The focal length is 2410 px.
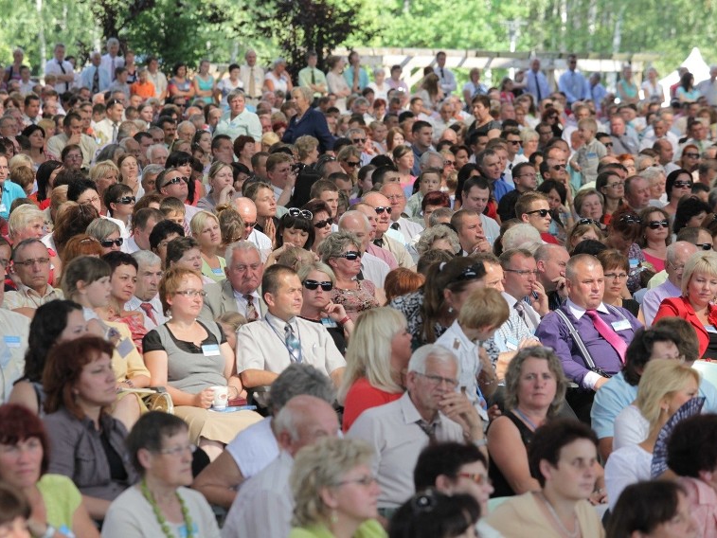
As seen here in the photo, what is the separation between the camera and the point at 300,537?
785 centimetres

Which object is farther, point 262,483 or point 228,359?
point 228,359

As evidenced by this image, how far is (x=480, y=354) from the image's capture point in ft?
39.9

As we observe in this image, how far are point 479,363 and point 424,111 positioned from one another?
24481 mm

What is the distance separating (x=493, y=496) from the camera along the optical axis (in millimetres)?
10787

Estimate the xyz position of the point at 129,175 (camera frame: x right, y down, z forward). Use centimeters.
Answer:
(-207, -84, 2175)

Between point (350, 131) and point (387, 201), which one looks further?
point (350, 131)

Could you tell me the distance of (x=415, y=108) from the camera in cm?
3529

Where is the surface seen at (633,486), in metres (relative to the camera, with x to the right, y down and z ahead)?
(0.97, 0.77, 8.51)

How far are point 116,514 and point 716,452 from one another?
2.52m

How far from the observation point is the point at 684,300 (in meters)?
15.1

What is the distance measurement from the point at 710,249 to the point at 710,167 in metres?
9.16

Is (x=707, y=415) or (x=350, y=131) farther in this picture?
(x=350, y=131)

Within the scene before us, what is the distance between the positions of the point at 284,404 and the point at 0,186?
9932 millimetres

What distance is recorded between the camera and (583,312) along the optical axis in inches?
566

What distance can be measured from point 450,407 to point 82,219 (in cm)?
623

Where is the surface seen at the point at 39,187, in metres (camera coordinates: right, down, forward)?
(-2.76, -0.71, 20.81)

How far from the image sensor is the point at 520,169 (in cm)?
2281

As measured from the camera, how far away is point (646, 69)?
53.8 metres

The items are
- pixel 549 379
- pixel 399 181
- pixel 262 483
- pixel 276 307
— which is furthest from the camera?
pixel 399 181

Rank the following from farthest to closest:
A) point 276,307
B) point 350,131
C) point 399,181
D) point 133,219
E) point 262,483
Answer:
point 350,131, point 399,181, point 133,219, point 276,307, point 262,483

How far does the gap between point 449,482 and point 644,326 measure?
216 inches

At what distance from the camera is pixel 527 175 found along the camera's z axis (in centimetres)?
2270
